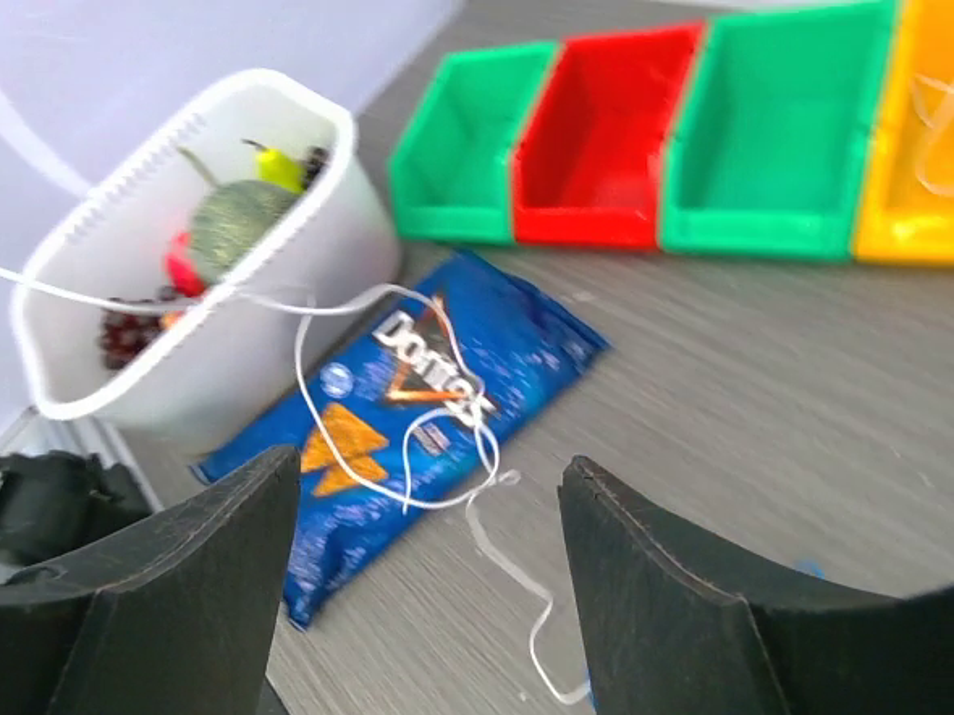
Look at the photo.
Along the approach axis only, how far from the fingertips to the yellow bin located at (906,227) (cm)?
23.1 cm forward.
how much left or right till im lined up with the yellow bin located at (906,227)
In cm, please.
My estimate is 27.9 cm right.
